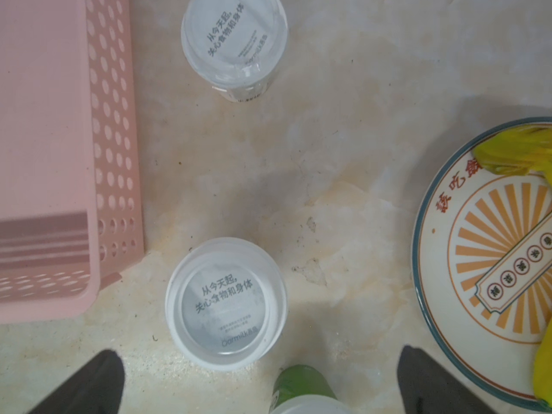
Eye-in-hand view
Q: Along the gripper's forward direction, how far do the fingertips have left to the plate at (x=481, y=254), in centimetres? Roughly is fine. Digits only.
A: 12
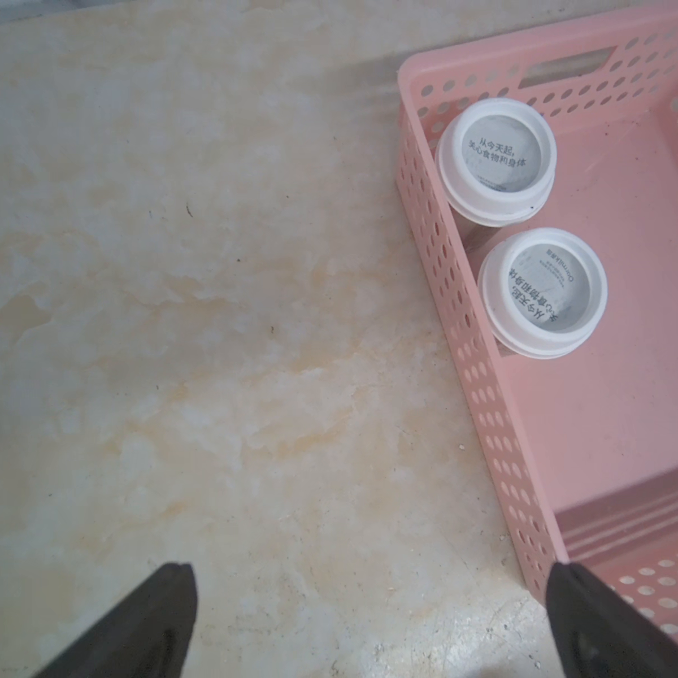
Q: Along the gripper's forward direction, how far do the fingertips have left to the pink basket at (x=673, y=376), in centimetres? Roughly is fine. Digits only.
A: 19
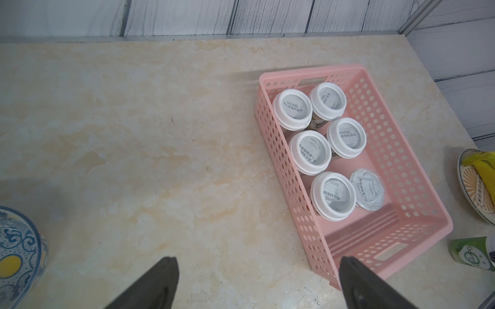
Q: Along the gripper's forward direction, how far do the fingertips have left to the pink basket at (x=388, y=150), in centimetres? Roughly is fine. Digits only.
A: 26
